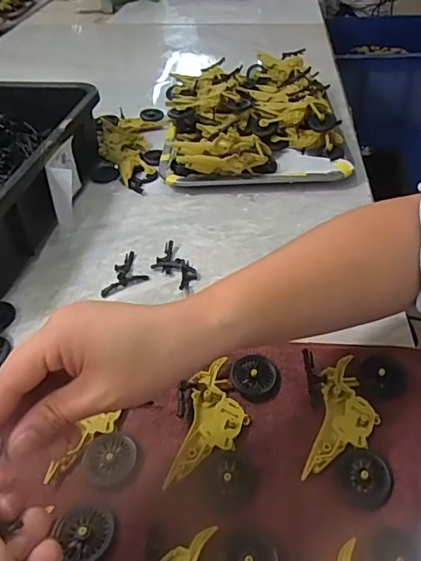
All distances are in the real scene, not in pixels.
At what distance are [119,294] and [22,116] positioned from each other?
385 millimetres

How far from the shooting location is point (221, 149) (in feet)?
2.013

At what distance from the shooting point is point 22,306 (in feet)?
1.666

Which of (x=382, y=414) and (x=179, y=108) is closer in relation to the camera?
(x=382, y=414)

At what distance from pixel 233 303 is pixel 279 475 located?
0.137 meters

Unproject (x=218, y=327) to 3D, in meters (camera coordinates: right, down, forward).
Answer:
(0.006, 0.026, 0.282)

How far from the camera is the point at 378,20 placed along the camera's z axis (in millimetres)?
1465

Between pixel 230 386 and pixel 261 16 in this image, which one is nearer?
pixel 230 386

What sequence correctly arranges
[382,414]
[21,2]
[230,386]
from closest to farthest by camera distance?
[382,414] < [230,386] < [21,2]

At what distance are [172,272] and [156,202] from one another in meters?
0.144

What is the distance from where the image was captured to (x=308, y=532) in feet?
1.034

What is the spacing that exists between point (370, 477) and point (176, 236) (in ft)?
1.113

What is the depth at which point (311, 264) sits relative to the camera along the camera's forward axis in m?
0.310

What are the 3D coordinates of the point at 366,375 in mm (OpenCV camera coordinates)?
(128, 77, 386)

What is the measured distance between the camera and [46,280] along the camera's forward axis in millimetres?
532

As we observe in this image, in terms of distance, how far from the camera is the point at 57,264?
550 millimetres

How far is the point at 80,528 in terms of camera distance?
32.8 centimetres

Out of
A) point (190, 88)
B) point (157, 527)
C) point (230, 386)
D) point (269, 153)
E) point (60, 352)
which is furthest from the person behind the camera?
point (190, 88)

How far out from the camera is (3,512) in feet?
0.856

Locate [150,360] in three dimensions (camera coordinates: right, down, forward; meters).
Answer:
(-0.031, 0.042, 0.270)

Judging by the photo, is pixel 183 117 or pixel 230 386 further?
pixel 183 117

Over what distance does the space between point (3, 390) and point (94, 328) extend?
0.054 meters

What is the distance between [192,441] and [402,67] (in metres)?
1.278
